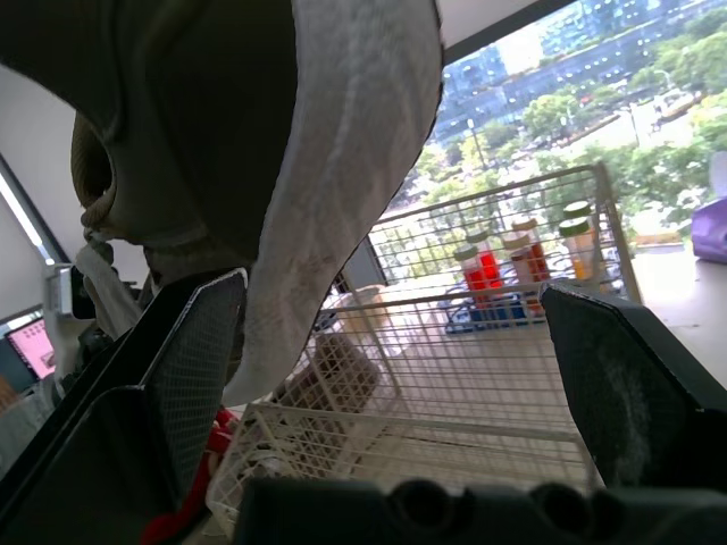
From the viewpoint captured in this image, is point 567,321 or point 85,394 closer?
point 85,394

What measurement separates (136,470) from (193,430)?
0.010m

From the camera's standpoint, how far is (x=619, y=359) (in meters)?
0.073

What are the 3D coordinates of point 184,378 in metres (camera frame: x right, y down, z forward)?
(-0.029, 0.017, 0.072)

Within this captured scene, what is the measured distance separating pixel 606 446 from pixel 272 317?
83mm

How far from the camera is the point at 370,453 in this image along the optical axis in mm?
488

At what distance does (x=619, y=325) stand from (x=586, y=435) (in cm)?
2.4

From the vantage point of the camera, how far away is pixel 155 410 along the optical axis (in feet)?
0.207

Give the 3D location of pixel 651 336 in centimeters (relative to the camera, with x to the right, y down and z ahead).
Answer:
(4.6, 1.0, 7.0)

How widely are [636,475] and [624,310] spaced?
0.087 feet

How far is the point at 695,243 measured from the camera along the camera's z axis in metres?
0.566

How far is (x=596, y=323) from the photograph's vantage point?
0.264 feet

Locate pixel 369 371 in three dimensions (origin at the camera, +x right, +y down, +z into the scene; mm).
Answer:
(6, 123, 557)

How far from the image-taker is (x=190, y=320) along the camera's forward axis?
0.243 ft

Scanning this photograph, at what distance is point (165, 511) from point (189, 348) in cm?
2.5

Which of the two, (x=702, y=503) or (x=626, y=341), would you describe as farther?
(x=626, y=341)

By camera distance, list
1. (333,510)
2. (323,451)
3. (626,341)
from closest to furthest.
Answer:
(333,510) → (626,341) → (323,451)

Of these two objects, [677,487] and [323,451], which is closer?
[677,487]

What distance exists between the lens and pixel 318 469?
443mm

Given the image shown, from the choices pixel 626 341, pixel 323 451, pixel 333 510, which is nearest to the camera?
pixel 333 510

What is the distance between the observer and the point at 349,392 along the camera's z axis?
522mm

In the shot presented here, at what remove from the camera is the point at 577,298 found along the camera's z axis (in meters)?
0.089

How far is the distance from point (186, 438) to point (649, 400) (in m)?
0.072
